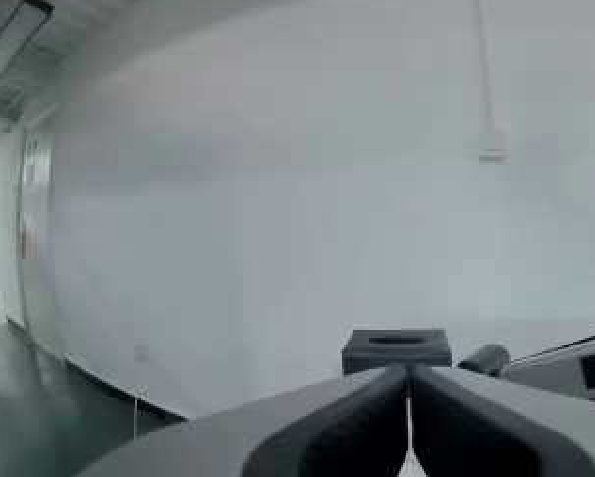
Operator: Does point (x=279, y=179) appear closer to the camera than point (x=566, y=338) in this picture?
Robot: No.
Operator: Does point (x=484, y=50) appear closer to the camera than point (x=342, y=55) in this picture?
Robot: Yes.
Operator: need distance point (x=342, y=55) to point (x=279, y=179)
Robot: Roughly 530 mm.
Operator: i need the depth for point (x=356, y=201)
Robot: Roughly 1007 mm.
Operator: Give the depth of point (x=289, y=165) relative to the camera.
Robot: Roughly 1130 mm.
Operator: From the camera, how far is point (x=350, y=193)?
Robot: Roughly 1017 mm.
